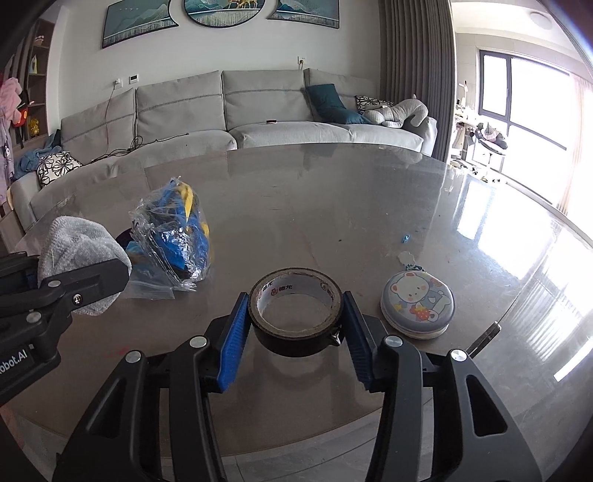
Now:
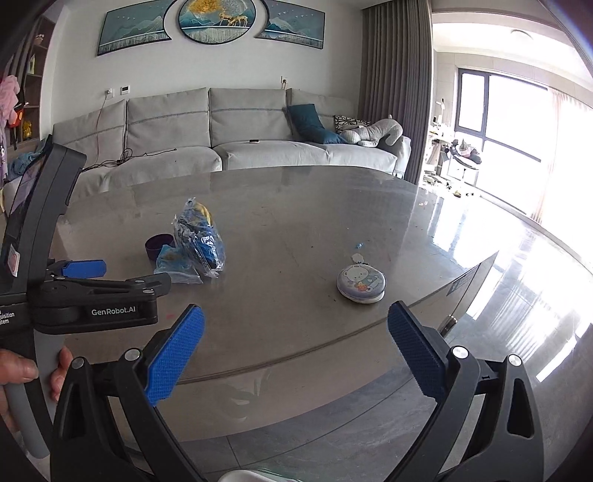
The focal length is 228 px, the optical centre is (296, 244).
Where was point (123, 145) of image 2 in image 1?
[133, 133]
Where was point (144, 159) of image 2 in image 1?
[154, 146]
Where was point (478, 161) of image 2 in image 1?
[504, 146]
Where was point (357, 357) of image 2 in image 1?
hidden
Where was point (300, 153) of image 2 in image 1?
[321, 133]
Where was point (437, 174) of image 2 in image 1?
[463, 159]
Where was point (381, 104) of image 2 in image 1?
[403, 85]
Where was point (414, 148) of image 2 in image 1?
[440, 131]
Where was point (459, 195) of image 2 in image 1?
[486, 181]
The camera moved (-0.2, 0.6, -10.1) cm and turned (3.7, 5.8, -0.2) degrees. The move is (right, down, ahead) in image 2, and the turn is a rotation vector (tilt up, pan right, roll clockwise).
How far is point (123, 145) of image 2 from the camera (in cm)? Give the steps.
In image 1: (133, 133)
Lens distortion: too large to triangulate
Estimated depth ≈ 127.4 cm
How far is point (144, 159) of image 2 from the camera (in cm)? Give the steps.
In image 1: (154, 146)
Lens distortion: too large to triangulate
Estimated depth ≈ 106.7 cm
